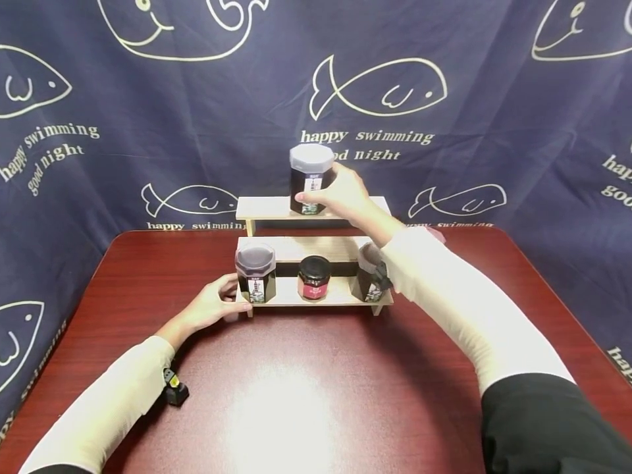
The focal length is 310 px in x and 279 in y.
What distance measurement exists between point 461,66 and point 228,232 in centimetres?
62.4

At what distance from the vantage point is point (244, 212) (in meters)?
0.574

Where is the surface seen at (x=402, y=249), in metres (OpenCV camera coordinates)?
(0.108, 0.017, 0.399)

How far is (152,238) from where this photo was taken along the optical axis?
0.744m

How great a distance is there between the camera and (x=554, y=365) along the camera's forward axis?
31.6 cm

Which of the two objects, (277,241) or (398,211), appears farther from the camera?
(398,211)

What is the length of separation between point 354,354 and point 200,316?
0.285m

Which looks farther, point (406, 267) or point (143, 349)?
point (143, 349)

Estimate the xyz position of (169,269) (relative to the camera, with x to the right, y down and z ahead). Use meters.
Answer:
(-0.341, 0.083, 0.696)

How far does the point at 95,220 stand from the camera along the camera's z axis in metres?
0.661

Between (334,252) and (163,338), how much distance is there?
334 mm

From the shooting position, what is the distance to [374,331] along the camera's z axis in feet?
1.997

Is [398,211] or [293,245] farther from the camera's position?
[398,211]

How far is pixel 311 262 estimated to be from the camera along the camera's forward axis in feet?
1.743

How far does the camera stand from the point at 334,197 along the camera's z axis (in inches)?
18.30

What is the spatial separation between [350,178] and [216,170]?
11.55 inches

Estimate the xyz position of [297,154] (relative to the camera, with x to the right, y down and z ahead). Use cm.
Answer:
(-2.8, -14.0, 47.4)

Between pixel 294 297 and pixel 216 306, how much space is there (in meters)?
0.144

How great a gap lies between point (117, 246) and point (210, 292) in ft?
1.121

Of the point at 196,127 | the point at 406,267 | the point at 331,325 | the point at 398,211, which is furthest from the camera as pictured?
the point at 398,211

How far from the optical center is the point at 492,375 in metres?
0.314

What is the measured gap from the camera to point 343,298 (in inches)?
23.26

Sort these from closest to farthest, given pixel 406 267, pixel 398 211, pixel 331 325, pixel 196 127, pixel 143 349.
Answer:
pixel 406 267 → pixel 143 349 → pixel 196 127 → pixel 331 325 → pixel 398 211
